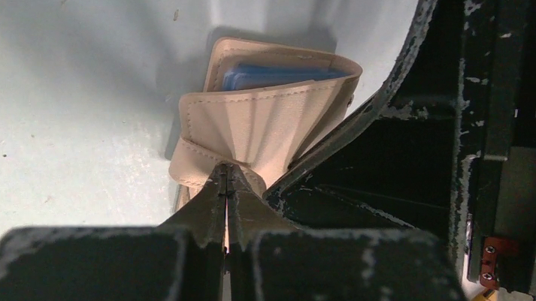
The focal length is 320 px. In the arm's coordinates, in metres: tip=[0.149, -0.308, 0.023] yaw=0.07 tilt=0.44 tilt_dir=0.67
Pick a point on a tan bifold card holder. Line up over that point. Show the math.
Tan bifold card holder: at (254, 127)
Going straight down, the gripper lands at: (216, 152)
Error right in the image ~ 0.014 m
Error up in the image ~ 0.022 m
Image right, in the arm's axes = (cos(yaw), sin(yaw)) = (cos(0.07), sin(0.07)) = (0.998, 0.070)
Image up, in the arm's axes = (-sin(yaw), cos(yaw)) = (-0.070, 0.998)
Move = error right * image right + error up * image up = 0.014 * (0.998, 0.070) + 0.022 * (-0.070, 0.998) = (0.012, 0.023) m
Goal = tip + move = (0.149, -0.308) + (0.012, 0.023) = (0.161, -0.285) m
Length of the move = sqrt(0.012**2 + 0.023**2) = 0.026 m
Lined up before moving (within 0.02 m)? 0.026 >= 0.02, so no
